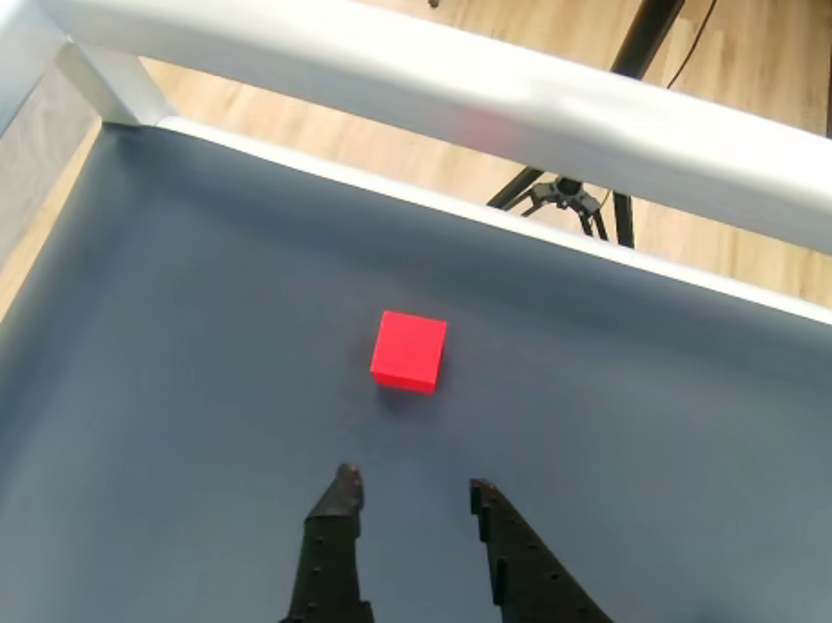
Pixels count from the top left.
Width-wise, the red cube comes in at 3.2cm.
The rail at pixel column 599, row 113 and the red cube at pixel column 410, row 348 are 12.0cm apart.
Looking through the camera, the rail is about 16.0cm away.
